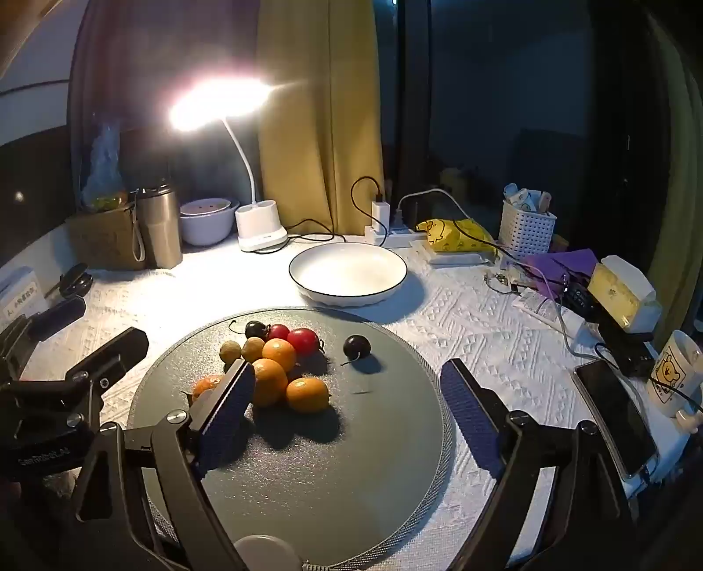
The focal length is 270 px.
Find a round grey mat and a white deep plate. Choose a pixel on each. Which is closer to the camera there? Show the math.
Round grey mat: at (351, 461), depth: about 18.0 cm
White deep plate: at (346, 267), depth: about 45.2 cm
Compare the depths: 18.0 < 45.2
Closer: round grey mat
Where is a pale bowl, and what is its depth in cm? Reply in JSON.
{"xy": [206, 224], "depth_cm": 48.1}
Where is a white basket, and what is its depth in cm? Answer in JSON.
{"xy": [525, 228], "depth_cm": 43.7}
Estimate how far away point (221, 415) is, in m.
0.076
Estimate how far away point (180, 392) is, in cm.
22.2
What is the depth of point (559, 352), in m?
0.269
